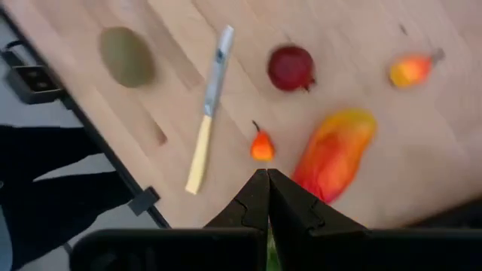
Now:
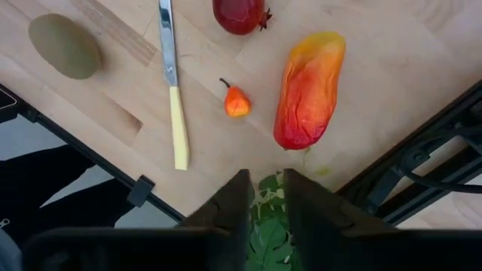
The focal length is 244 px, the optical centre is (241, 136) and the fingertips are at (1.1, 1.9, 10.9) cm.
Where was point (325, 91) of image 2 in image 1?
[348, 163]
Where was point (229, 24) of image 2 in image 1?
[276, 80]
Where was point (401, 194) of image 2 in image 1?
out of view
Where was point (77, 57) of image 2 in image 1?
[132, 68]
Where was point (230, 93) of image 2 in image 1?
[259, 138]
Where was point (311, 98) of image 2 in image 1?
[333, 166]
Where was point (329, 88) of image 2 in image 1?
[352, 161]
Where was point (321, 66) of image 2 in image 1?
[350, 141]
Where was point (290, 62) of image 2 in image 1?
[322, 128]
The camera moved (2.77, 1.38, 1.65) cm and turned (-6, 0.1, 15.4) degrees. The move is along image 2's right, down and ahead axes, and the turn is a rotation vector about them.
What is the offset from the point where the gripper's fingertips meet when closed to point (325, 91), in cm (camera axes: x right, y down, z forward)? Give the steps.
Same point in image 1: (348, 163)
Lens distortion: small
Without the rotation = (348, 163) rotated by (6, -0.1, -15.4) degrees = (347, 108)
Disparity in x = 347 - 325 = 22 px
Pixels from centre = 347 - 241 = 106 px
Depth = (focal length * move right - pixels from centre * move ahead) / disparity = (244 * 2.77 - 106 * 1.65) / 22 = (675.88 - 174.9) / 22 = 500.98 / 22 = 22.8 cm
Right of the camera = (x - centre x) * depth / focal length = (325 - 241) * 22.8 / 244 = 7.8 cm
Down from the camera = (y - centre y) * depth / focal length = (91 - 136) * 22.8 / 244 = -4.2 cm
From the fingertips = (right, down, depth) - fingertips = (7.8, -4.2, 22.8) - (1.1, 1.9, 10.9) = (6.7, -6.1, 11.9) cm
If I closed now, would that point be between the fingertips? no
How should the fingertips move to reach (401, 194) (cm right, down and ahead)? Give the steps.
Same point in image 1: out of view, so can't triangulate
Depth by eye ≈ 28.9 cm
Right of the camera ≈ 19.1 cm
Down from the camera ≈ 6.9 cm
From the fingertips = (right, down, depth) - fingertips = (19.1, 6.9, 28.9) - (1.1, 1.9, 10.9) = (18.0, 5.0, 18.0) cm
If I closed now, would that point be between the fingertips? no
